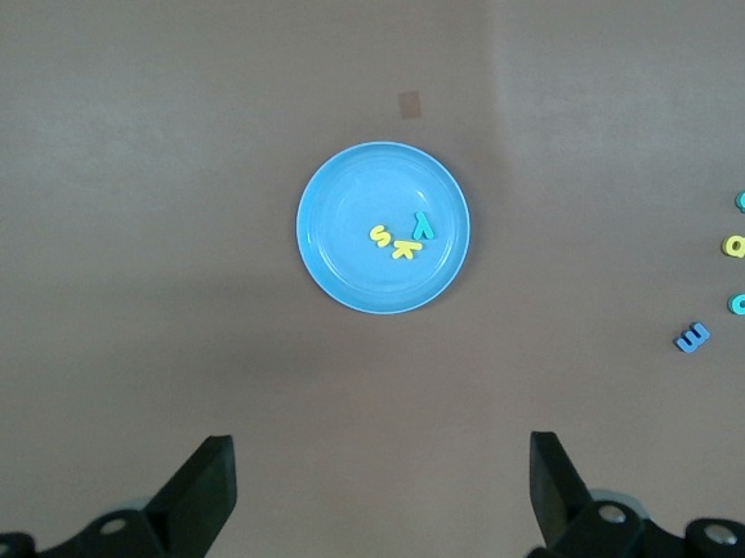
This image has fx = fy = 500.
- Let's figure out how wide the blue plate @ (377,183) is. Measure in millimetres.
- Just about 198 mm.
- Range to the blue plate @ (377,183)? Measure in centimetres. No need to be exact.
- About 58 cm from the camera.
